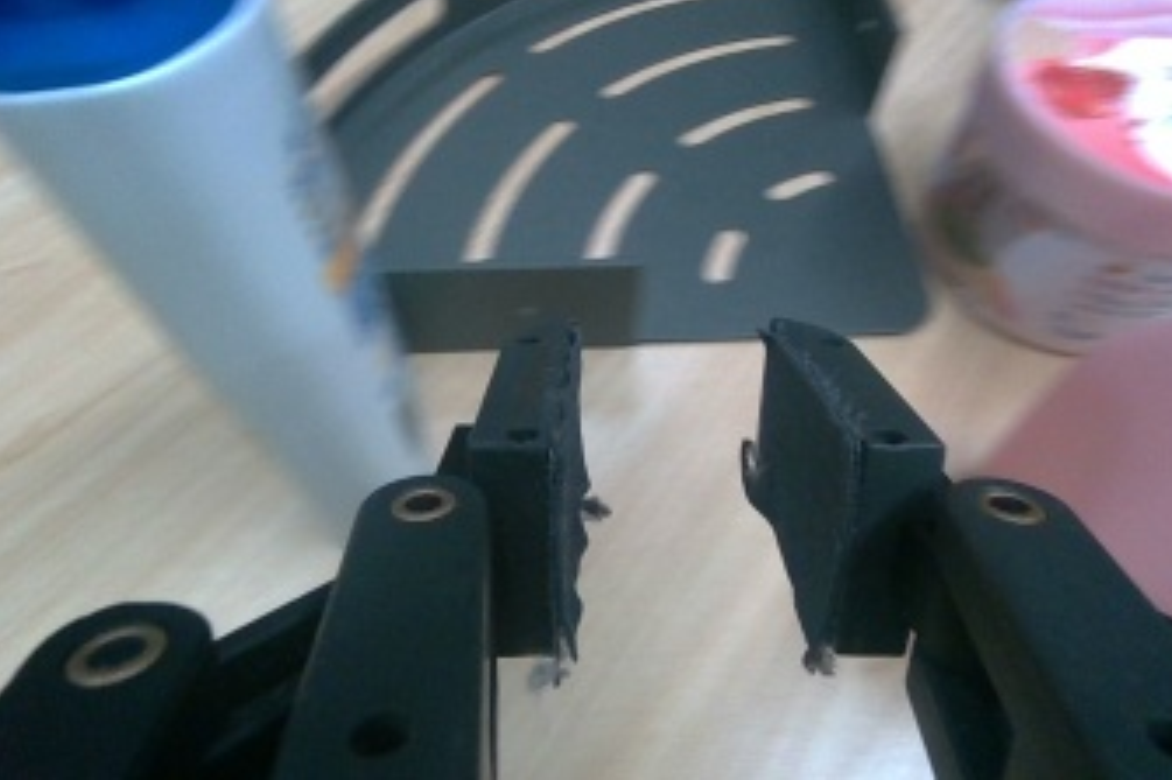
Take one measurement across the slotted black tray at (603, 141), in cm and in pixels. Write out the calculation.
Physical size ~ 20.0 cm
Edge pixels: (341, 150), (865, 129)
Size in the image = sqrt((865 - 341)**2 + (150 - 129)**2) = 524 px
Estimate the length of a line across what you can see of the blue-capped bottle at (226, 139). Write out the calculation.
Physical size ~ 3.7 cm
Edge pixels: (99, 249), (299, 78)
Size in the image = sqrt((299 - 99)**2 + (249 - 78)**2) = 263 px
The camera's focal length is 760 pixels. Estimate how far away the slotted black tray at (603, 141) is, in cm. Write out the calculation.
Distance from the camera = focal length * physical size / size in the image = 760 * 20.0 / 524 = 29.0 cm
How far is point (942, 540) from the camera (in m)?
0.072
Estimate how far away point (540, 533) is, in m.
0.078
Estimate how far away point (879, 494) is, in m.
0.077
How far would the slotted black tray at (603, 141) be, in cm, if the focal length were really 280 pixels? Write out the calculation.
Distance from the camera = focal length * physical size / size in the image = 280 * 20.0 / 524 = 10.7 cm
